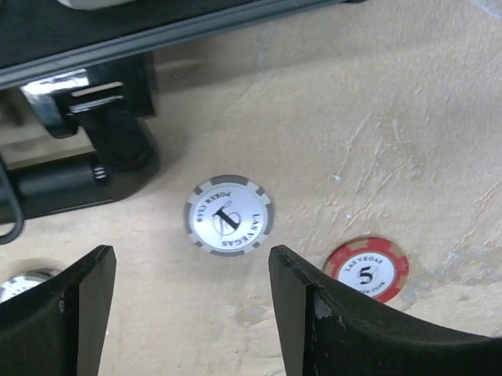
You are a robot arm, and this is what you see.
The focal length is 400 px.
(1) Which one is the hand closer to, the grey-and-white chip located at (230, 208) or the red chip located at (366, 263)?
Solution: the grey-and-white chip
